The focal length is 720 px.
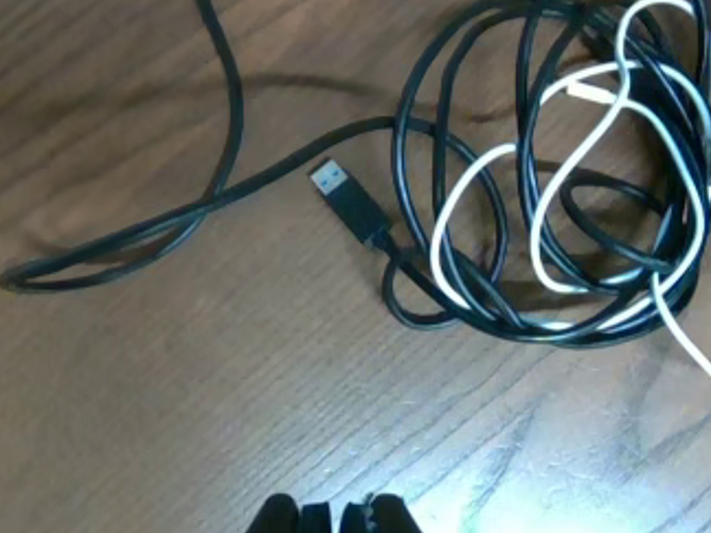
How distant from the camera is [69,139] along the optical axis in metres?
0.294

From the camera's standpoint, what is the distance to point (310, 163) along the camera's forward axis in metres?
0.302

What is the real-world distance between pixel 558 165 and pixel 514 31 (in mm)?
62

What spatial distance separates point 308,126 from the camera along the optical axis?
0.303 m

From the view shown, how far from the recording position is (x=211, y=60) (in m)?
0.302

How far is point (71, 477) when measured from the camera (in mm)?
284

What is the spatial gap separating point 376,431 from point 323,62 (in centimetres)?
15.8

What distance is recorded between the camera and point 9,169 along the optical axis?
291 mm

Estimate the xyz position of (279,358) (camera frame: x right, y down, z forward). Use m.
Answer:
(-0.032, 0.038, 0.295)

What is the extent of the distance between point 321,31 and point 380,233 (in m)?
0.090

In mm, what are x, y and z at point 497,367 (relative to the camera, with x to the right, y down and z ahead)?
(60, 43, 304)

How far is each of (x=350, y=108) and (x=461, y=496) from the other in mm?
171

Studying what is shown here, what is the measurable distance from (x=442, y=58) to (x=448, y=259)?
0.298 feet

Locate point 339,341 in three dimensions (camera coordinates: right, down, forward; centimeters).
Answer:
(-0.7, 3.1, 29.8)

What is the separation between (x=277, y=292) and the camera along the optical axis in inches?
11.70

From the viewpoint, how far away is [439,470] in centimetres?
29.8

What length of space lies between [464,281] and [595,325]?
5.8 cm

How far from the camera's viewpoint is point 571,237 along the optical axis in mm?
311
